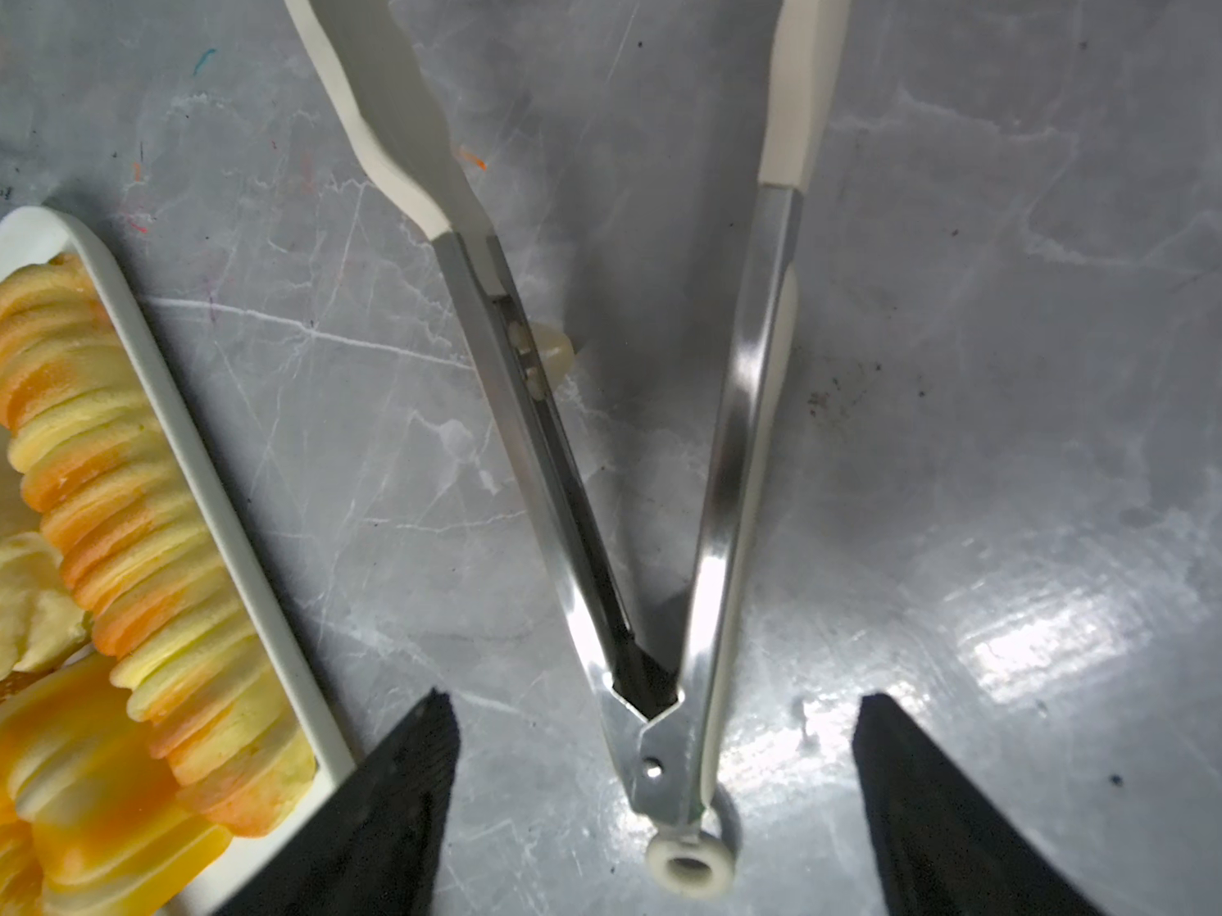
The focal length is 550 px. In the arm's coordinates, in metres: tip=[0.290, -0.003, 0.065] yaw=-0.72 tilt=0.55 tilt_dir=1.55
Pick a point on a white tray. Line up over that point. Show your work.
White tray: at (33, 234)
Going straight down, the gripper lands at: (692, 645)
Offset right in the image: about -0.263 m
Offset up in the image: about 0.106 m
Image right, in the arm's axes = (cos(yaw), sin(yaw)) = (cos(-0.72), sin(-0.72)) = (0.752, -0.659)
Image up, in the arm's axes = (-sin(yaw), cos(yaw)) = (0.659, 0.752)
Move = offset right * image right + offset up * image up = -0.263 * (0.752, -0.659) + 0.106 * (0.659, 0.752) = (-0.128, 0.253) m
Target = tip + move = (0.290, -0.003) + (-0.128, 0.253) = (0.162, 0.250) m
Length of the move = sqrt((-0.128)^2 + 0.253^2) = 0.284 m
Lined up already (within 0.02 m)? 0.284 >= 0.02, so no
